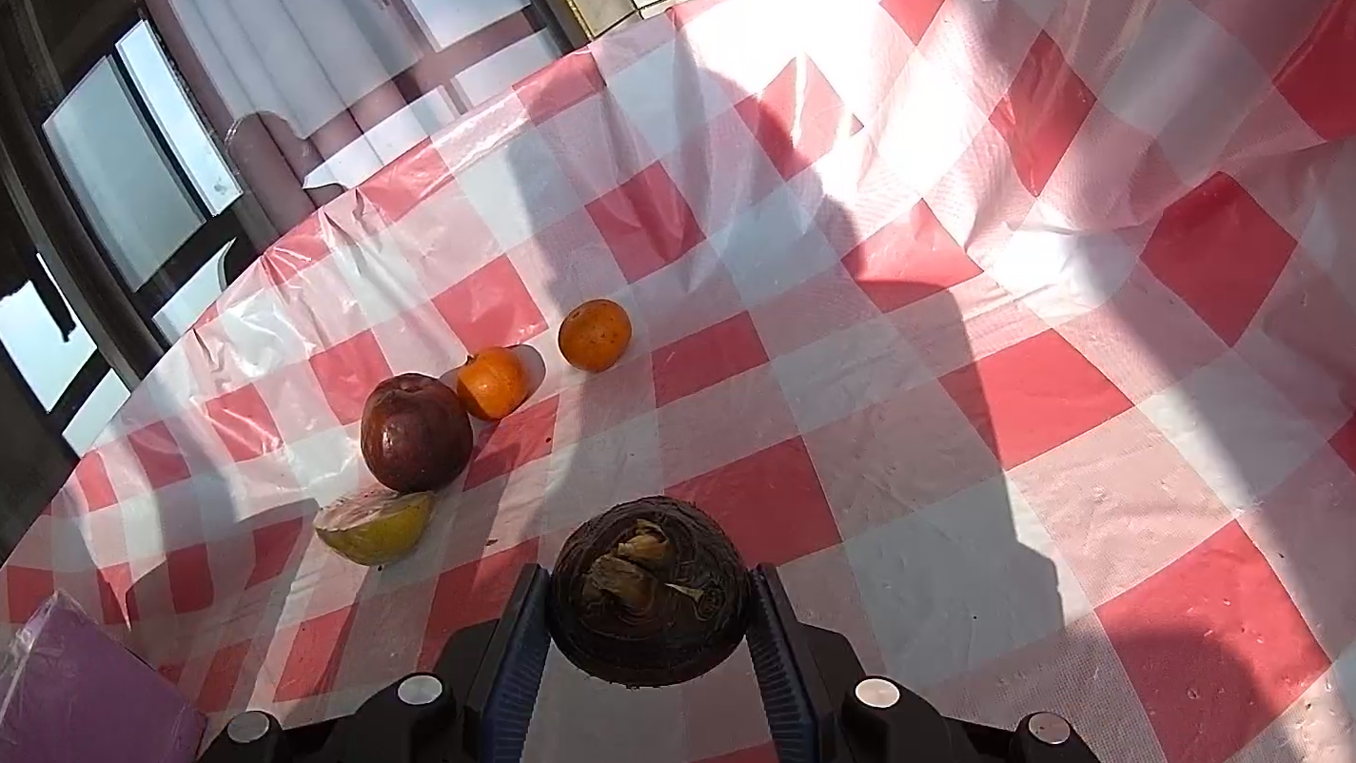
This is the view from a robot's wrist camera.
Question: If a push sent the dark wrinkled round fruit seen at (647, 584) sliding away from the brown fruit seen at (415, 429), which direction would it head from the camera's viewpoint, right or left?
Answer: right

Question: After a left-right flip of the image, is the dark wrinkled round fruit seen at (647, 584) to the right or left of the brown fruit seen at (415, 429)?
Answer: left

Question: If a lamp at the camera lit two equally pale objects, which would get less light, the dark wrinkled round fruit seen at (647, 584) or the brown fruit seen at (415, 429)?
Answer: the brown fruit

